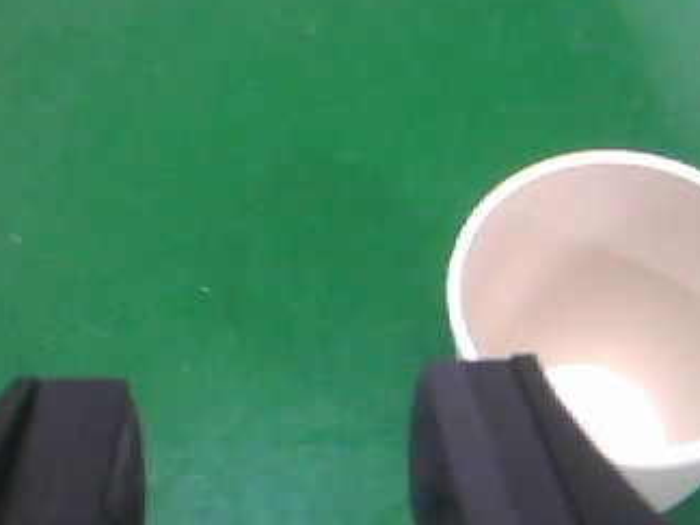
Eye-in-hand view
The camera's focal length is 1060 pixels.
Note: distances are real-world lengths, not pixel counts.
Measured point to point, pixel x=677, y=143 and pixel x=61, y=521 are 33.9 centimetres apart.
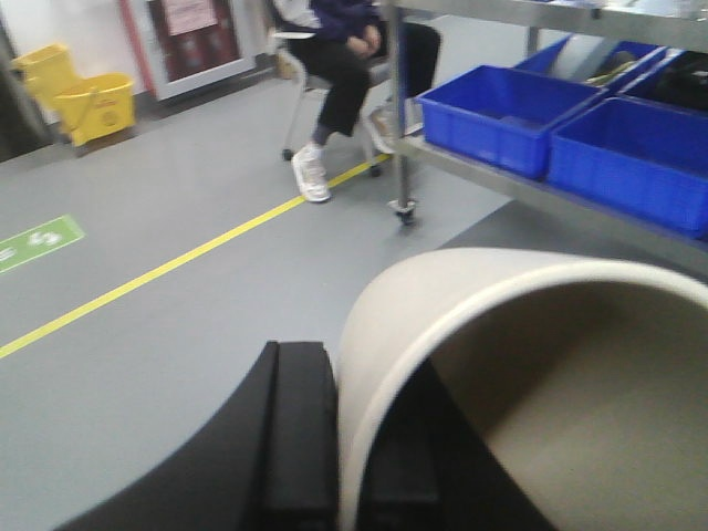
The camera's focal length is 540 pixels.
Measured point to point, pixel x=401, y=443 and pixel x=328, y=160 are 258.3 centimetres apart.
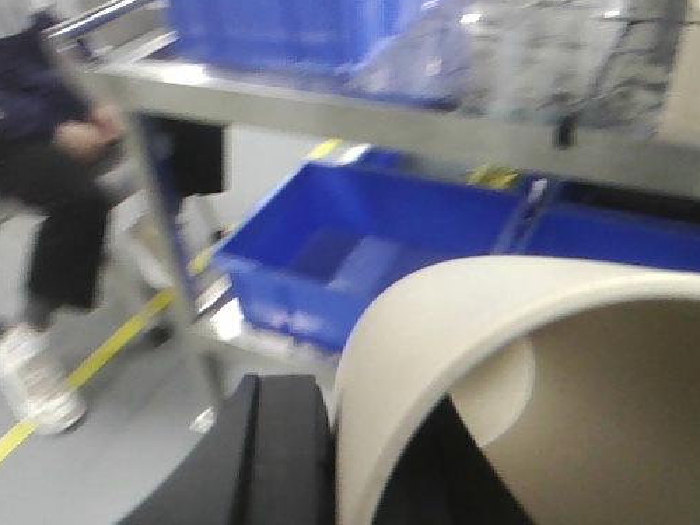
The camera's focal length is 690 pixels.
Measured point to point, pixel x=672, y=213 and pixel x=277, y=228 are 71.0 centimetres apart.
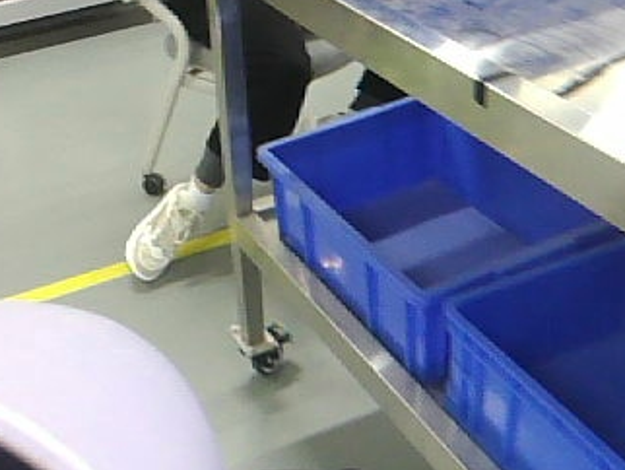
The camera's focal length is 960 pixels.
Measured point to point, pixel x=53, y=315 and pixel x=237, y=418 are 174.0 centimetres apart.
